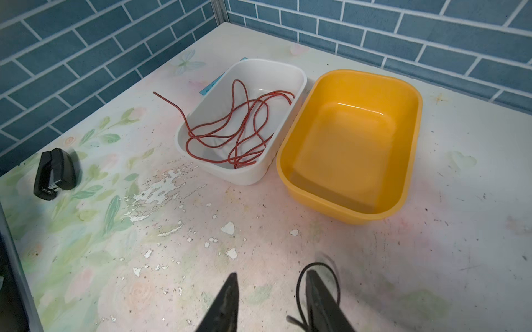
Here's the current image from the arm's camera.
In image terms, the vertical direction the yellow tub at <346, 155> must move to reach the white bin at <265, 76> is up.
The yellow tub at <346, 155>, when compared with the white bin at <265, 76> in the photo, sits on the right.
